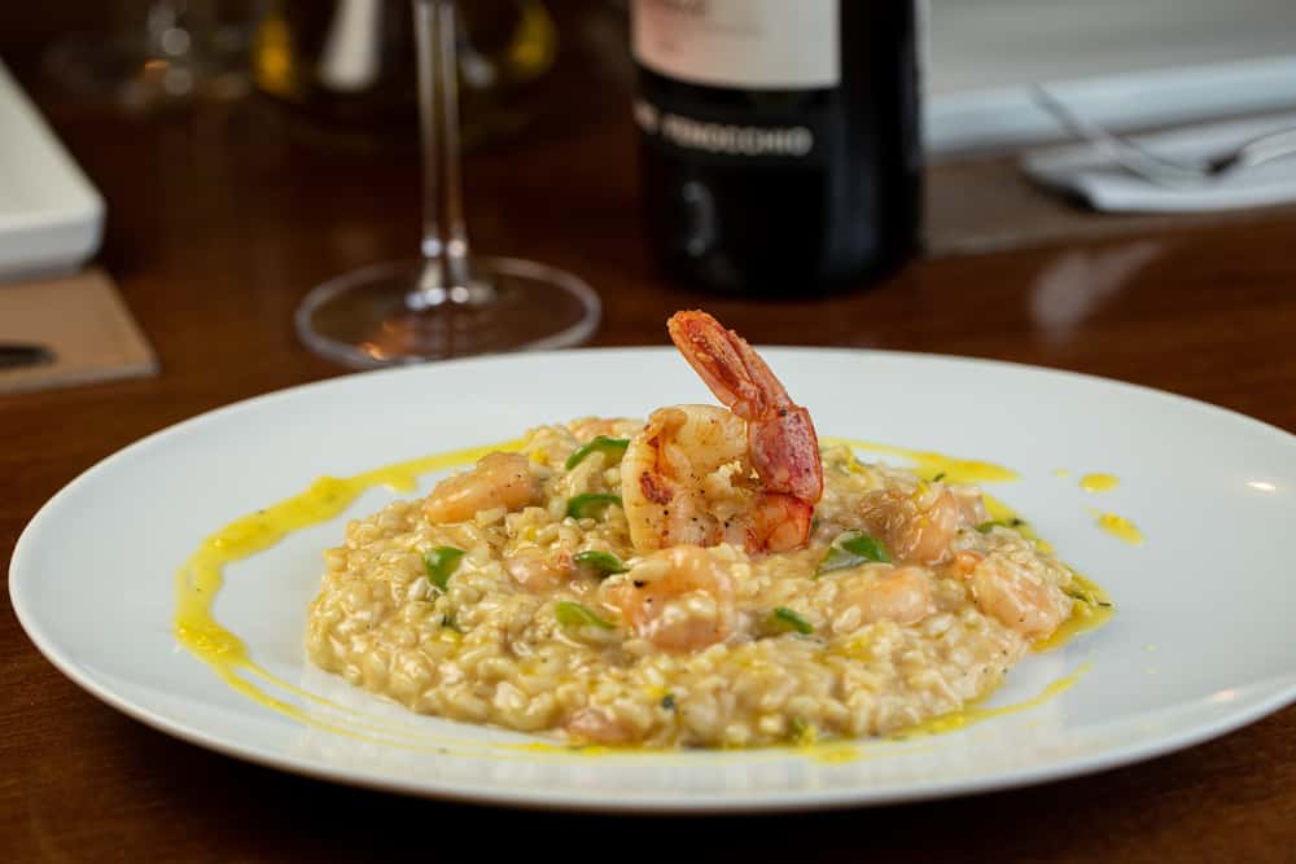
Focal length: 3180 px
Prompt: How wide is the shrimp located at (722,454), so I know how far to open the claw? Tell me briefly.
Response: I'd estimate 1.6 in.

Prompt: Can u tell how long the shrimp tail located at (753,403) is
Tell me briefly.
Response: Roughly 1.8 in.

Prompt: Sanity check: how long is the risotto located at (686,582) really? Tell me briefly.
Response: Somewhere around 5.9 in.

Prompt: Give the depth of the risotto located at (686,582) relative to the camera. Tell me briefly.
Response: Estimated at 24.4 in.

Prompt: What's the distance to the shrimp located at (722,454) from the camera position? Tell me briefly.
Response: Approximately 25.6 in.

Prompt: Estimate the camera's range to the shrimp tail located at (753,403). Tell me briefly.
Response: Roughly 25.6 in.

